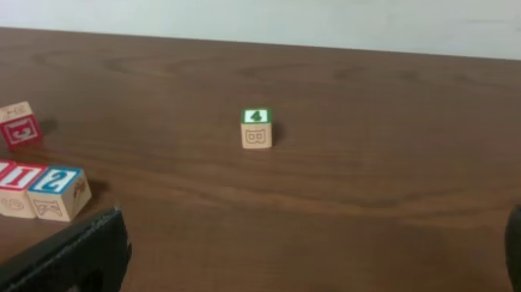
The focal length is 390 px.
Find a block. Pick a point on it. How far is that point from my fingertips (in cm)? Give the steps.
Where the fingertips would meet: at (309, 236), depth ≈ 9.5 cm
Block: at (59, 190), depth ≈ 29.2 cm
Ahead = object depth - fingertip depth = 29.2 - 9.5 = 19.7 cm
Right of the fingertips ≈ -19.0 cm
Down from the fingertips ≈ 3.8 cm
Total distance = √(ahead² + right² + down²) = √(19.7² + (-19.0)² + 3.8²) = 27.6 cm
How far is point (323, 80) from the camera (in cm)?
52.2
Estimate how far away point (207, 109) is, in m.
0.450
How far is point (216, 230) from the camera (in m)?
0.303
